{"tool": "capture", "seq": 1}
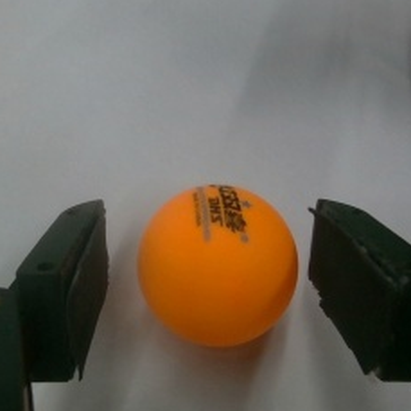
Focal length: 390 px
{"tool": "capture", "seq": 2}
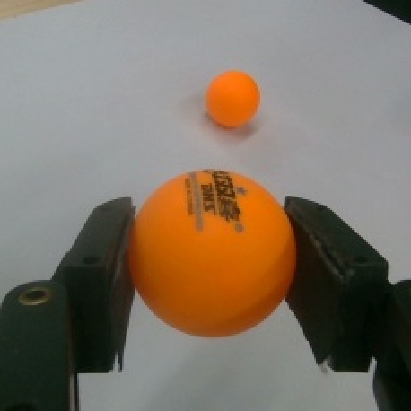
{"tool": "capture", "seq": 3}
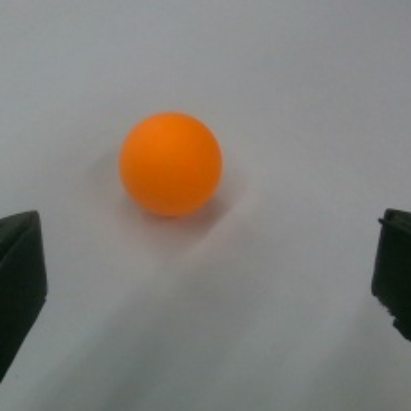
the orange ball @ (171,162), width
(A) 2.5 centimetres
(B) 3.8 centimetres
B
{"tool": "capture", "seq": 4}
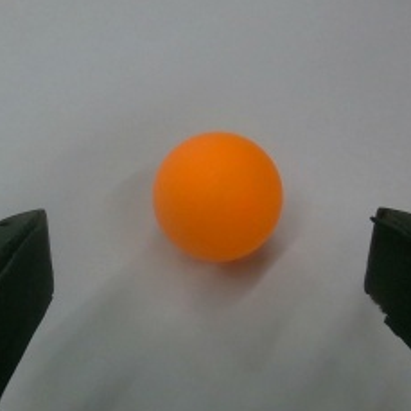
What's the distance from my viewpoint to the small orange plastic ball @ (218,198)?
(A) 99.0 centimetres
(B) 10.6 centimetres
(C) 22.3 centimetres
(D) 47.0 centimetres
B
